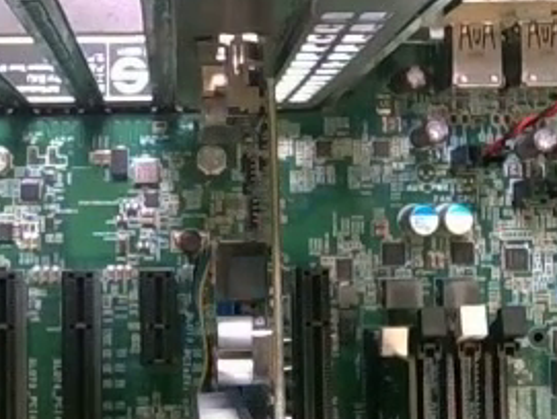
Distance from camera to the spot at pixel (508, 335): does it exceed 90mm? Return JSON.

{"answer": true}

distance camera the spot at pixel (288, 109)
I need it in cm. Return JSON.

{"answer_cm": 22.7}

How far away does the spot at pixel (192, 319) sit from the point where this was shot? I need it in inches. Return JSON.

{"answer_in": 8.7}

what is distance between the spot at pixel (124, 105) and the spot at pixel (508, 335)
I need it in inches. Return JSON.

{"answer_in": 4.5}

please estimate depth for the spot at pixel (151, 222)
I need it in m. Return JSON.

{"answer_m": 0.220}

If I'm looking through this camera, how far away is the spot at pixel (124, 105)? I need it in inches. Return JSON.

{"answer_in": 8.5}

